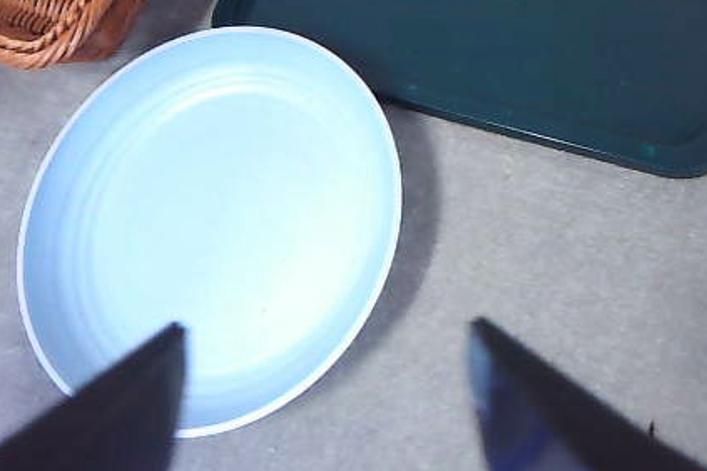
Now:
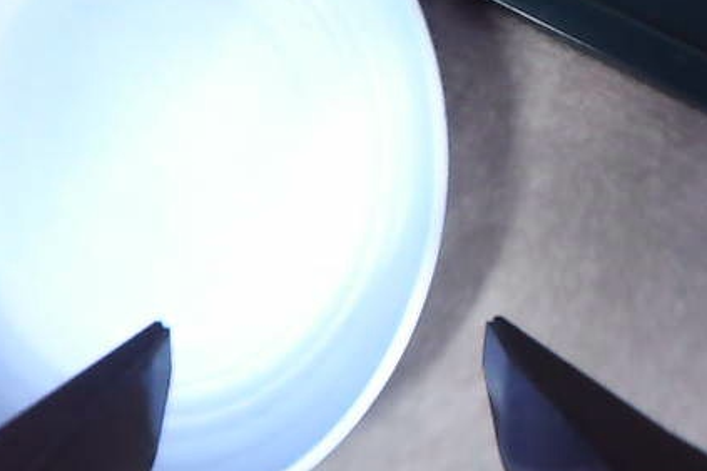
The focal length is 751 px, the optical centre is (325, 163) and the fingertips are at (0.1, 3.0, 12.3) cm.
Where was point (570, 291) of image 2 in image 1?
[479, 246]
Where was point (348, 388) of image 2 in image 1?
[343, 330]
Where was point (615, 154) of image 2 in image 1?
[489, 170]
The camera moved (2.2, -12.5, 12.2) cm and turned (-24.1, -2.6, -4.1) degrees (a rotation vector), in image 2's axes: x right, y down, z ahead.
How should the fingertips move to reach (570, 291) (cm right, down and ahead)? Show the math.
In image 1: (479, 246)
Lens distortion: small
Corrected for the turn = (479, 246) rotated by (24.1, 2.6, 4.1) degrees = (528, -66)
Shift in y = -66 - 291 = -357 px
Pixels from centre = -66 - 163 = -229 px
Depth = (focal length * move down - pixels from centre * move ahead) / shift = (751 * (-12.5) - (-229) * 12.2) / (-357) = (-9387.5 - (-2793.8)) / (-357) = -6593.7 / (-357) = 18.5 cm
Right of the camera = (x - centre x) * depth / focal length = (570 - 325) * 18.5 / 751 = 6.0 cm
Down from the camera = (y - centre y) * depth / focal length = (291 - 163) * 18.5 / 751 = 3.2 cm
From the fingertips = (right, down, depth) - fingertips = (6.0, 3.2, 18.5) - (0.1, 3.0, 12.3) = (5.9, 0.2, 6.2) cm
Between the fingers? no
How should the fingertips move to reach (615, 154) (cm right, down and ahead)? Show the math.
In image 1: (489, 170)
Lens distortion: small
Corrected for the turn = (489, 170) rotated by (24.1, 2.6, 4.1) degrees = (553, -151)
Shift in y = -151 - 154 = -305 px
Pixels from centre = -151 - 163 = -314 px
Depth = (focal length * move down - pixels from centre * move ahead) / shift = (751 * (-12.5) - (-314) * 12.2) / (-305) = (-9387.5 - (-3830.8)) / (-305) = -5556.7 / (-305) = 18.2 cm
Right of the camera = (x - centre x) * depth / focal length = (615 - 325) * 18.2 / 751 = 7.0 cm
Down from the camera = (y - centre y) * depth / focal length = (154 - 163) * 18.2 / 751 = -0.2 cm
From the fingertips = (right, down, depth) - fingertips = (7.0, -0.2, 18.2) - (0.1, 3.0, 12.3) = (6.9, -3.2, 5.9) cm
Between the fingers? no
